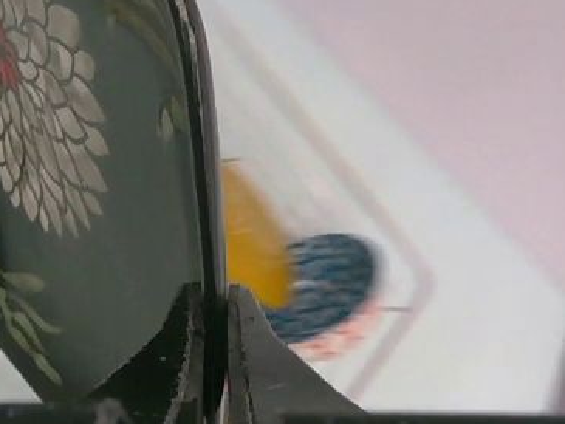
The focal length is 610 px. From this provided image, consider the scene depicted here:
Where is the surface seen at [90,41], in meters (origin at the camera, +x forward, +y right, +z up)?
(0.136, -0.044, 0.040)

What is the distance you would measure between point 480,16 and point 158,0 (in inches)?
17.02

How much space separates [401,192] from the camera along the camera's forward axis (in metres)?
0.624

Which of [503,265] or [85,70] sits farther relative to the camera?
[503,265]

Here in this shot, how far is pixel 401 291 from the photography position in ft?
1.978

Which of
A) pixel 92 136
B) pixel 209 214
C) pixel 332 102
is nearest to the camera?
pixel 209 214

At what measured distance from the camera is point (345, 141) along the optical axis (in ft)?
1.966

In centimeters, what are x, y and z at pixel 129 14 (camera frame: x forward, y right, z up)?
(12.4, -3.2, 4.1)

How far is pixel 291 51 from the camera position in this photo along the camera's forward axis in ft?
1.918

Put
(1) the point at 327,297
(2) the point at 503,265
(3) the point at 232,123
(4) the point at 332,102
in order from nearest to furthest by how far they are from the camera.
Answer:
(1) the point at 327,297 < (3) the point at 232,123 < (4) the point at 332,102 < (2) the point at 503,265

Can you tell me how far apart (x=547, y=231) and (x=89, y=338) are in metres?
0.571

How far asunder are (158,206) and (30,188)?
63 mm

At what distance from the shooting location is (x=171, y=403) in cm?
7.5

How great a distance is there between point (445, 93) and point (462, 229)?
0.160 metres

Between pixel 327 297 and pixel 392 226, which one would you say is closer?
pixel 327 297

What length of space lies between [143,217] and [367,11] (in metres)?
0.440

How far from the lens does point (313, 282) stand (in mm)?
440

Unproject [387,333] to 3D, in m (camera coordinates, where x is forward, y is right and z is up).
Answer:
(0.585, 0.098, -0.114)

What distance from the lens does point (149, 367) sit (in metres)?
0.089

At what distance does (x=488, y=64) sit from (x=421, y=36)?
0.196ft

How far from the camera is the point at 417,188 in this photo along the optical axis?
0.637 meters

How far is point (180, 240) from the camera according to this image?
0.141 m

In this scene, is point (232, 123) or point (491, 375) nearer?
point (232, 123)
